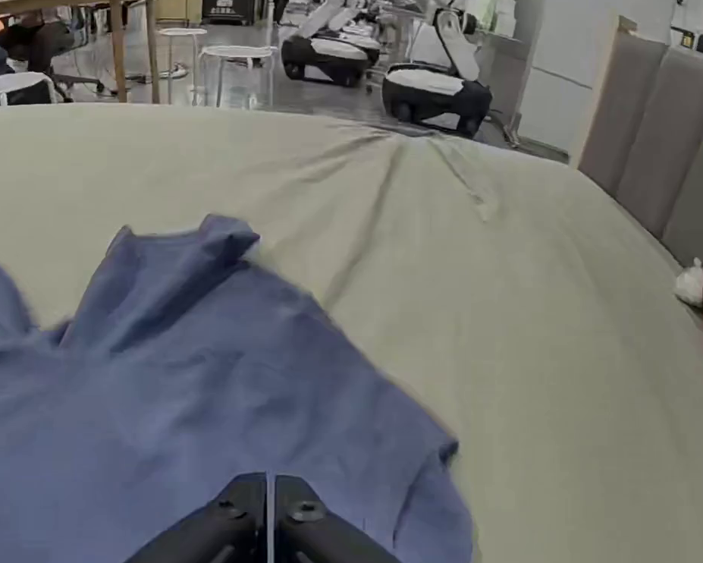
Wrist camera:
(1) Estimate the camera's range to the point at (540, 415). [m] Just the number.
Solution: 0.312
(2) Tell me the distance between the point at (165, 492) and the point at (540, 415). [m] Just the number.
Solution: 0.272
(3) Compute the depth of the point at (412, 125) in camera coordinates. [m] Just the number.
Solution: 2.675
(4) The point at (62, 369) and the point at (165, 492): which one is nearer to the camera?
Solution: point at (165, 492)
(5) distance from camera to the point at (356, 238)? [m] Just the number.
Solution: 0.461
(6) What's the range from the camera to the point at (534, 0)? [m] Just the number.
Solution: 2.423
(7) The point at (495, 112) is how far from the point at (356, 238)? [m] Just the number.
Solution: 3.005
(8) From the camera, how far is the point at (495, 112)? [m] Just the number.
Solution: 2.990
